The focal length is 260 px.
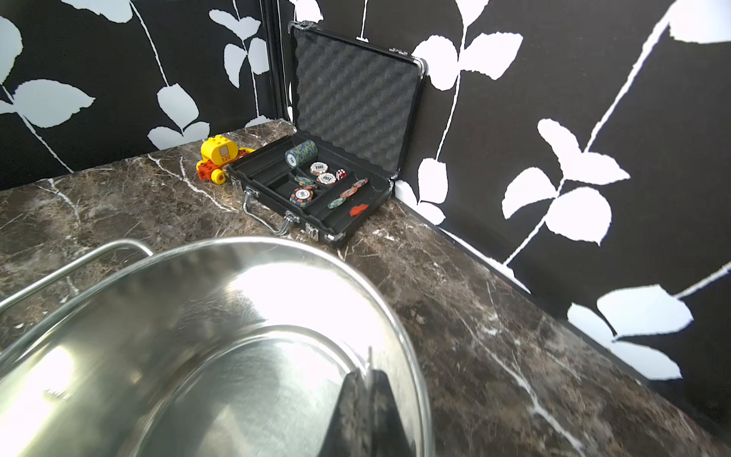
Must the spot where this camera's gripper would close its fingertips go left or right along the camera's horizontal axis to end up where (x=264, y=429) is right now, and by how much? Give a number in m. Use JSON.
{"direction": "left", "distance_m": 0.107}

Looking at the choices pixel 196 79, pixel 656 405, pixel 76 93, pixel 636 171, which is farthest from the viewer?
pixel 196 79

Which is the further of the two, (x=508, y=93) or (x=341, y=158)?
(x=341, y=158)

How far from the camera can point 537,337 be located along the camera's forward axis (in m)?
0.39

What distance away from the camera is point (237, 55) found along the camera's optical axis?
64.4 cm

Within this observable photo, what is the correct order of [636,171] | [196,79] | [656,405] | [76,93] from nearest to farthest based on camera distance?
[636,171], [656,405], [76,93], [196,79]

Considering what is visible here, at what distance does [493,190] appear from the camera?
436 mm

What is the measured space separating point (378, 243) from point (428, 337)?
17.5 centimetres

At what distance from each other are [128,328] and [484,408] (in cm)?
38.2

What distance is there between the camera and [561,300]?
0.43 m

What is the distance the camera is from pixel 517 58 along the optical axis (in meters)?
0.34

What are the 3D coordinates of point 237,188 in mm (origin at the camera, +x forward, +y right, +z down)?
(533, -259, -89)

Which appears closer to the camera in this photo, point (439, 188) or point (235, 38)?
point (439, 188)

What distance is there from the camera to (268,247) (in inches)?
9.39

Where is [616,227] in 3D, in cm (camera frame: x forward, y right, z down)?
(33.7, 33.6, -1.0)

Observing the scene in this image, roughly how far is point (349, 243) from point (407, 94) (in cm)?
26.7

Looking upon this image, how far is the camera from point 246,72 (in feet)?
2.23

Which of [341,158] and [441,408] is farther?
[341,158]

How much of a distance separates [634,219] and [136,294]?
54.3 cm

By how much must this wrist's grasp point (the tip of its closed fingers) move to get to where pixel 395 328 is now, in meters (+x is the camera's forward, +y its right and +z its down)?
(0.096, 0.024, 0.014)

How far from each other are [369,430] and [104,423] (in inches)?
11.47

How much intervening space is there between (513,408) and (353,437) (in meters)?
0.35

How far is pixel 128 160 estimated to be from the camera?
0.56m

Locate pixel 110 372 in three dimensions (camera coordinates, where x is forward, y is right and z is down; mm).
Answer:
(215, -211, 108)

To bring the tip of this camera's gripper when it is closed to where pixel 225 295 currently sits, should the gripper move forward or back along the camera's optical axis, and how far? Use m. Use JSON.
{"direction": "forward", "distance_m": 0.174}

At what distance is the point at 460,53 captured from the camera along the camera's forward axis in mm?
387

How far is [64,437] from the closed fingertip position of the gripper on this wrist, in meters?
0.26
